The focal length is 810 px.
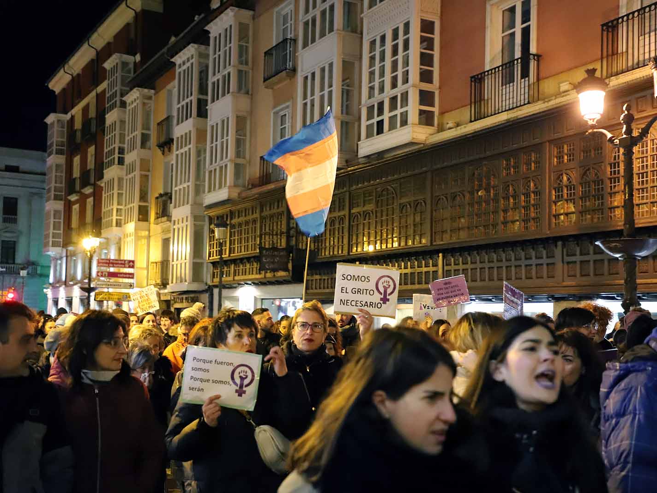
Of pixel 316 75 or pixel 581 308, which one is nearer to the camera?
pixel 581 308

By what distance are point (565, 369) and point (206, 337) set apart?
8.07 feet

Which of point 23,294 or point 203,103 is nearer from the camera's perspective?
point 203,103

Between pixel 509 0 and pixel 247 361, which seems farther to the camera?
pixel 509 0

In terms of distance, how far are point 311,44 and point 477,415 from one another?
19.9m

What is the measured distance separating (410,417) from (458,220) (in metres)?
14.5

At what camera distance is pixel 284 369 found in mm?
5268

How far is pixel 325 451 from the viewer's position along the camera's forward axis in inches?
105

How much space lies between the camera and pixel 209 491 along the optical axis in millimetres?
4930

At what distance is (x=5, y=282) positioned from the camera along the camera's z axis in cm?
6656

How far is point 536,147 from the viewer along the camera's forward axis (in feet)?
49.4

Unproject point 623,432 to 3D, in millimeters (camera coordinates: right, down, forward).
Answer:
(1278, 804, 3520)

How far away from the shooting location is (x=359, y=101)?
68.7 feet

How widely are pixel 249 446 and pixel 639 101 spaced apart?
411 inches

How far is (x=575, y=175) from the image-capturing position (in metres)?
14.2

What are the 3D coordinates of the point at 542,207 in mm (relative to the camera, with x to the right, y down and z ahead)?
(3898, -716, 14816)

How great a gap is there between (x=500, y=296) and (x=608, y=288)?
9.43ft

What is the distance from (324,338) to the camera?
6.03 meters

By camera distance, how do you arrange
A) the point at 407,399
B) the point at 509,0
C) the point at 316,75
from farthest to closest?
the point at 316,75
the point at 509,0
the point at 407,399

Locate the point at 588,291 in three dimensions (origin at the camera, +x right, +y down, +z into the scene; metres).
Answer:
(4.43, 0.76, 13.85)

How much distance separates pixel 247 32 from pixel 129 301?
53.6 ft

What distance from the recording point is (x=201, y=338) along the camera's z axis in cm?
751

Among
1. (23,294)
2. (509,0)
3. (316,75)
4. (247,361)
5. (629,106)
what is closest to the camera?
(247,361)
